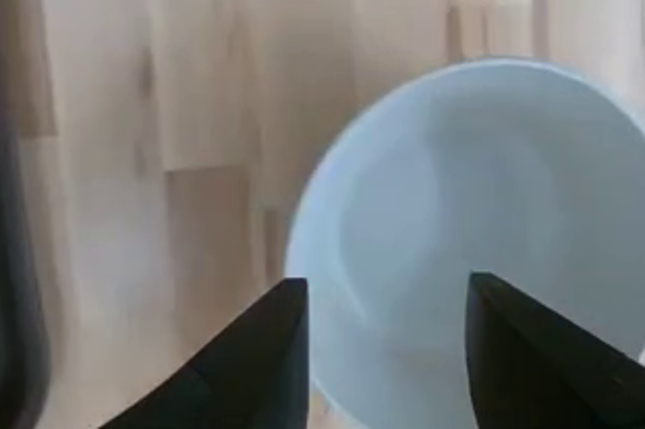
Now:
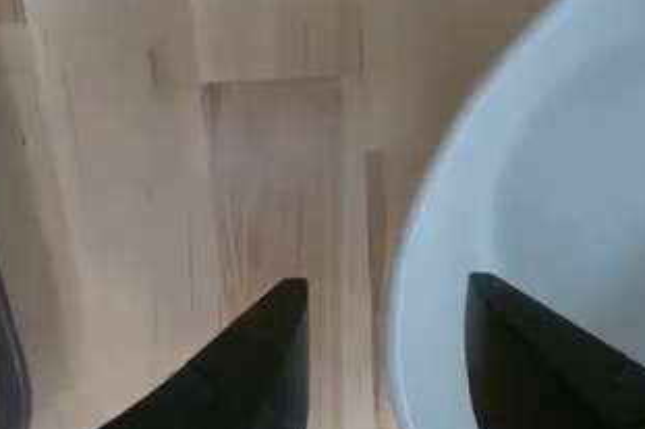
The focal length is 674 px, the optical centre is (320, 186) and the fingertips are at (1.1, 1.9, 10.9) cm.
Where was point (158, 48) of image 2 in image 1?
[141, 145]
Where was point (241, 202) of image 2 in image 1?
[187, 243]
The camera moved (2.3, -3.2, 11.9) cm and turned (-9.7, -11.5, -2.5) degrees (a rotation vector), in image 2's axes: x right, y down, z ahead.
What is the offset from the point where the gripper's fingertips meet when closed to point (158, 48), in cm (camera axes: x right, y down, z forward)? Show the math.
Match in image 1: (141, 145)
Lens distortion: small
With the camera's turn undone = (141, 145) rotated by (9.7, 11.5, 2.5) degrees = (282, 26)
Shift in x = 282 − 158 = 124 px
Pixels from centre = 282 − 320 = -38 px
Depth = (focal length × move right − pixels from centre × move ahead) / shift = (674 × 2.3 − (-38) × 11.9) / 124 = (1550.2 − (-452.2)) / 124 = 2002.4 / 124 = 16.1 cm
Right of the camera = (x − centre x) × depth / focal length = (158 − 320) × 16.1 / 674 = -3.9 cm
Down from the camera = (y − centre y) × depth / focal length = (48 − 186) × 16.1 / 674 = -3.3 cm
Offset = (right, down, depth) − fingertips = (-3.9, -3.3, 16.1) − (1.1, 1.9, 10.9) = (-5.0, -5.2, 5.2) cm
Between the fingers? no
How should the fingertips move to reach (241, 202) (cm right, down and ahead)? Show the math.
Match in image 1: (187, 243)
Lens distortion: small
With the camera's turn undone = (187, 243) rotated by (9.7, 11.5, 2.5) degrees = (324, 125)
Shift in x = 324 − 241 = 83 px
Pixels from centre = 324 − 320 = 4 px
Depth = (focal length × move right − pixels from centre × move ahead) / shift = (674 × 2.3 − 4 × 11.9) / 83 = (1550.2 − 47.6) / 83 = 1502.6 / 83 = 18.1 cm
Right of the camera = (x − centre x) × depth / focal length = (241 − 320) × 18.1 / 674 = -2.1 cm
Down from the camera = (y − centre y) × depth / focal length = (202 − 186) × 18.1 / 674 = 0.4 cm
Offset = (right, down, depth) − fingertips = (-2.1, 0.4, 18.1) − (1.1, 1.9, 10.9) = (-3.2, -1.5, 7.2) cm
Between the fingers? no
